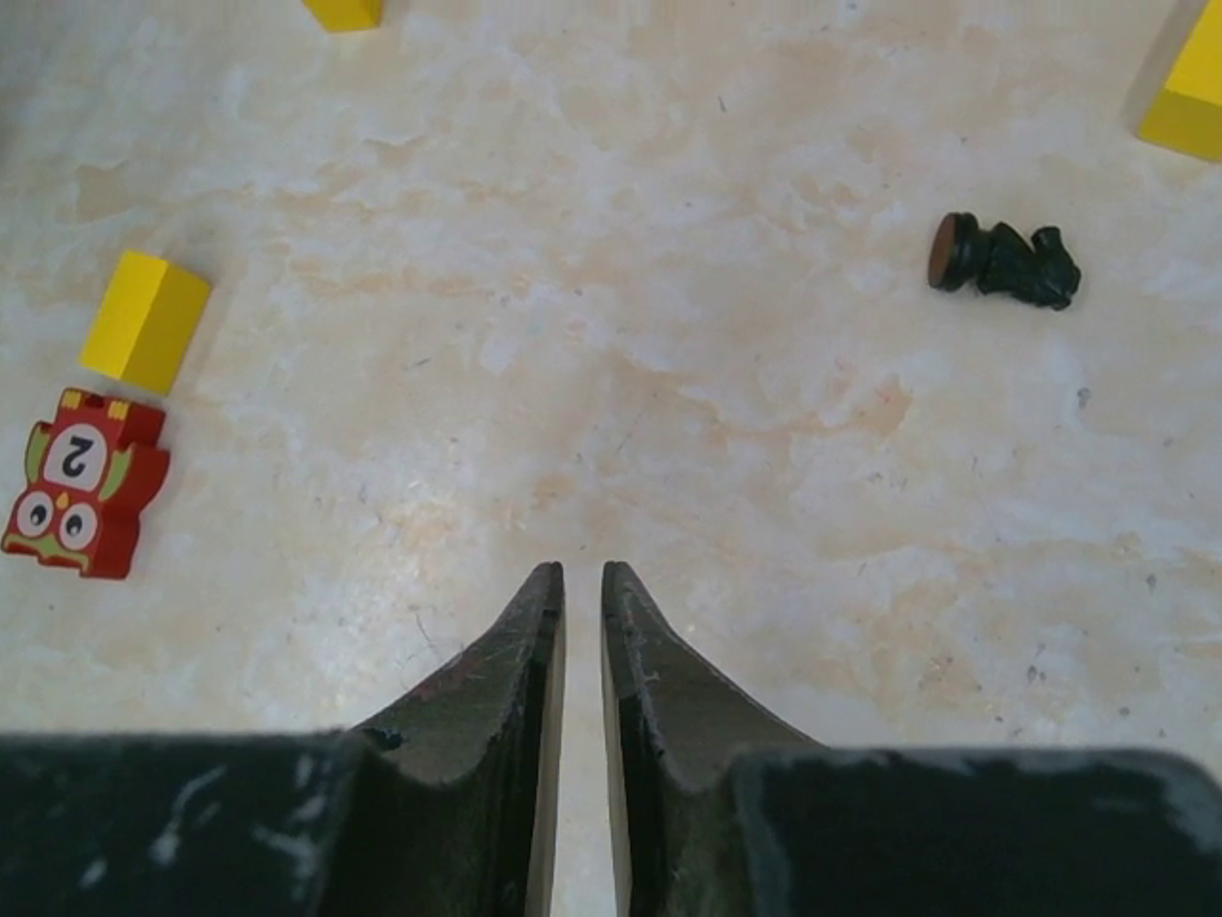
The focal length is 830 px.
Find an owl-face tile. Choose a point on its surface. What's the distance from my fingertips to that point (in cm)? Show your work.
Where the fingertips would meet: at (583, 578), depth ≈ 14.9 cm
Owl-face tile: at (83, 484), depth ≈ 31.7 cm
Forward = object depth − fingertip depth = 31.7 − 14.9 = 16.8 cm
Right of the fingertips ≈ -19.9 cm
Down from the fingertips ≈ -1.3 cm
Distance = √(forward² + right² + down²) = √(16.8² + (-19.9)² + (-1.3)²) = 26.1 cm
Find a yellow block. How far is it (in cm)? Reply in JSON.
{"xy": [146, 319], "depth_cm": 31.9}
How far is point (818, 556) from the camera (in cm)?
25.8
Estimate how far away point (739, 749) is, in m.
0.07
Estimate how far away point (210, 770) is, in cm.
3.3
